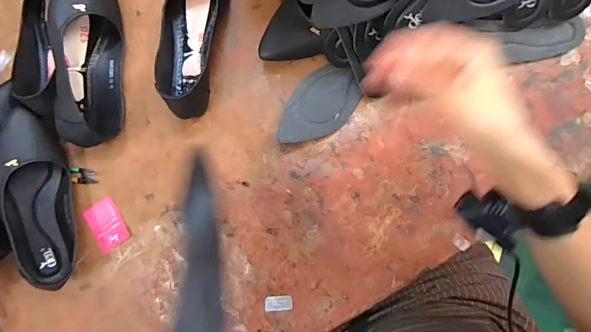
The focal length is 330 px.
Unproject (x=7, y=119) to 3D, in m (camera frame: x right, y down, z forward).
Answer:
(-0.418, -0.067, 0.483)

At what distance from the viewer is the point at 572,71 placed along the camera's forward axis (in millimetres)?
437

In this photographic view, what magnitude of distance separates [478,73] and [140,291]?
1.740 feet

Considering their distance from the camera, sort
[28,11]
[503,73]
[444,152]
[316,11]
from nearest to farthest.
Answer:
[503,73] → [316,11] → [444,152] → [28,11]

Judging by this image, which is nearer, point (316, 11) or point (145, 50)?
point (316, 11)

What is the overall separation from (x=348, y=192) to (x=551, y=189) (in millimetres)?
244

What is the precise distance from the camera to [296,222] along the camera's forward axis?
485 millimetres

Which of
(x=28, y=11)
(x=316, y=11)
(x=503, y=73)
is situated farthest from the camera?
(x=28, y=11)

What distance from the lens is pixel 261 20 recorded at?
1.633 ft

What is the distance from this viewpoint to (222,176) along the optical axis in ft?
1.630

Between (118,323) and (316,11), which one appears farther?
(118,323)

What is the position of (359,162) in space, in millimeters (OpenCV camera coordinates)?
(92, -5, 473)

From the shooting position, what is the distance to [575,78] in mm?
437

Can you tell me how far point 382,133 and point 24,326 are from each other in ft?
2.101

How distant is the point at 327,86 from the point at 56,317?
0.555 metres

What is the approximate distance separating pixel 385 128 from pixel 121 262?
0.449 metres

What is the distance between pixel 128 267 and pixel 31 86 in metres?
0.306

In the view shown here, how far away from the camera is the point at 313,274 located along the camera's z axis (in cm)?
47.9

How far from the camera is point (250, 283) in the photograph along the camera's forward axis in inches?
19.22

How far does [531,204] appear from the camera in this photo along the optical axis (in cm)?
28.9

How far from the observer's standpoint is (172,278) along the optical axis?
0.505 metres

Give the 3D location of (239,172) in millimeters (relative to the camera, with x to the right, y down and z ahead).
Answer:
(-84, 10, 496)
